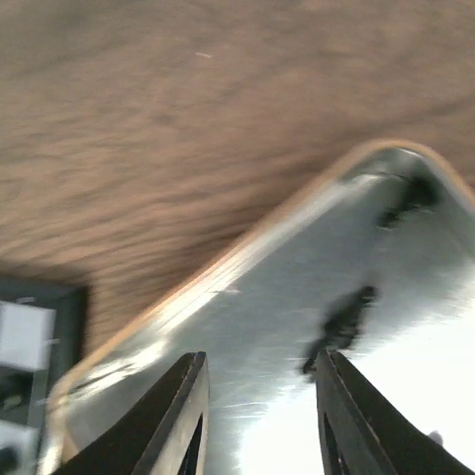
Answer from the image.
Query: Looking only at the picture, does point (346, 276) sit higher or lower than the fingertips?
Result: Higher
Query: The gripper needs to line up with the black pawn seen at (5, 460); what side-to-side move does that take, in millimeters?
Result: 135 millimeters left
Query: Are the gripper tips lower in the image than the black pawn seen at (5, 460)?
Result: No
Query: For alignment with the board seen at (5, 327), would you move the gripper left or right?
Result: Left
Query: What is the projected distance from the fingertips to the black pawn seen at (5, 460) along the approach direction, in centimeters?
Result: 6 centimeters
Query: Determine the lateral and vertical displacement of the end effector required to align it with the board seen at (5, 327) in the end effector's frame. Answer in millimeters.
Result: 142 millimeters left and 64 millimeters down
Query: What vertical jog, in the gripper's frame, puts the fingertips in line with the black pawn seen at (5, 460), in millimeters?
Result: 122 millimeters down
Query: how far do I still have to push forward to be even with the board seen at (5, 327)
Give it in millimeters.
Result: 98 millimeters
